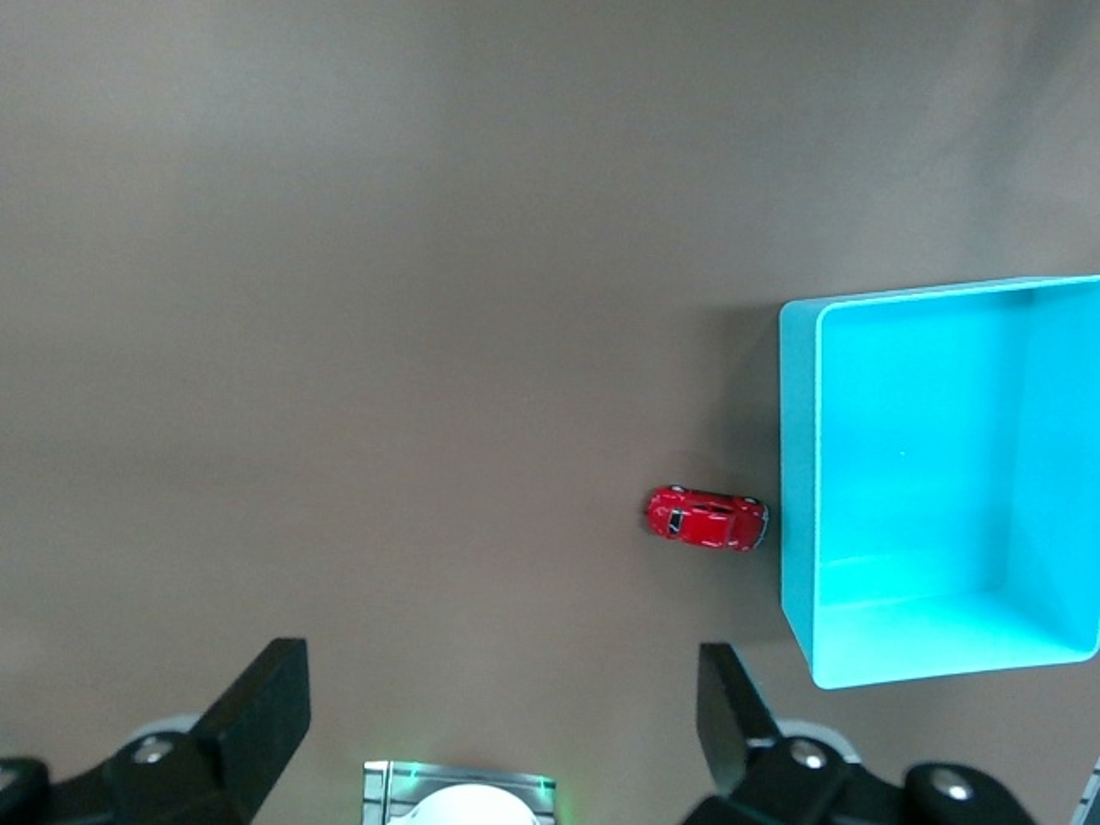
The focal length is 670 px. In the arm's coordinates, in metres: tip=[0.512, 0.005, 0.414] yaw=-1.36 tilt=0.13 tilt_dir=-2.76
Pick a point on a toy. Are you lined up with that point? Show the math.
Toy: at (693, 516)
Spot straight below the gripper: (525, 366)
Gap right in the picture: about 0.138 m
Gap up in the picture: about -0.121 m
Picture right, in the arm's axes = (cos(yaw), sin(yaw)) = (cos(-1.36), sin(-1.36)) = (0.209, -0.978)
Picture up, in the arm's axes = (-sin(yaw), cos(yaw)) = (0.978, 0.209)
Move = gap right * picture right + gap up * picture up = 0.138 * (0.209, -0.978) + (-0.121) * (0.978, 0.209) = (-0.089, -0.160) m
Goal = tip + move = (0.512, 0.005) + (-0.089, -0.160) = (0.423, -0.155) m
Length of the move = sqrt((-0.089)^2 + (-0.160)^2) = 0.183 m
Lined up (within 0.02 m)? 0.183 >= 0.02, so no
